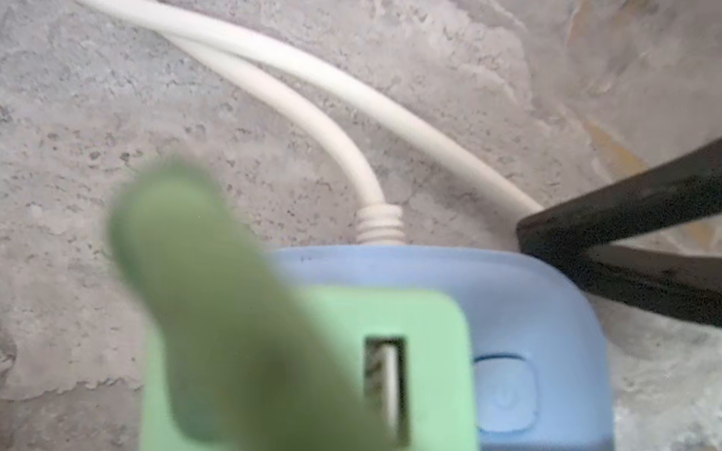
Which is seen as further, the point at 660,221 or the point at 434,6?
the point at 434,6

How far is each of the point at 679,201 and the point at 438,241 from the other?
5.7 centimetres

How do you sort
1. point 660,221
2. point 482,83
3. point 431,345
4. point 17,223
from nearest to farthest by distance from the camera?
1. point 431,345
2. point 660,221
3. point 17,223
4. point 482,83

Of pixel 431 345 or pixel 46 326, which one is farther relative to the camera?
pixel 46 326

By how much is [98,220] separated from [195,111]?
0.038 meters

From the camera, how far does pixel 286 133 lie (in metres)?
0.144

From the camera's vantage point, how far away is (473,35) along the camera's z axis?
6.27 inches

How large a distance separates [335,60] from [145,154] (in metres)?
0.058

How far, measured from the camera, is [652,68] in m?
0.166

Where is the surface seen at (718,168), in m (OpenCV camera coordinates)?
(0.060, -0.008, 0.098)

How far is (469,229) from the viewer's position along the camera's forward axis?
5.82 inches

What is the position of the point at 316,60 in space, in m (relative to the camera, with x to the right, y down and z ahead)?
(-0.014, -0.041, 0.148)

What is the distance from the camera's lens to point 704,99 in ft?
0.548

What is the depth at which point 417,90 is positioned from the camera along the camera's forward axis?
15.3cm

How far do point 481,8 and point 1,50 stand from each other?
134 mm

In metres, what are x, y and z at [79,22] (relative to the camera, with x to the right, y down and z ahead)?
(-0.078, -0.051, 0.141)

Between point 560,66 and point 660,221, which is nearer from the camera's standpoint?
point 660,221

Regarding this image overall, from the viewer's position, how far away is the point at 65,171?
0.435 feet

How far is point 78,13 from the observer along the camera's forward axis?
5.57 inches

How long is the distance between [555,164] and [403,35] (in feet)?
0.179

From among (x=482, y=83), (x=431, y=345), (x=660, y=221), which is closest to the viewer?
(x=431, y=345)

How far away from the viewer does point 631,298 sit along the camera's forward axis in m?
0.123

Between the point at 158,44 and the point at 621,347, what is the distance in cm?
15.0
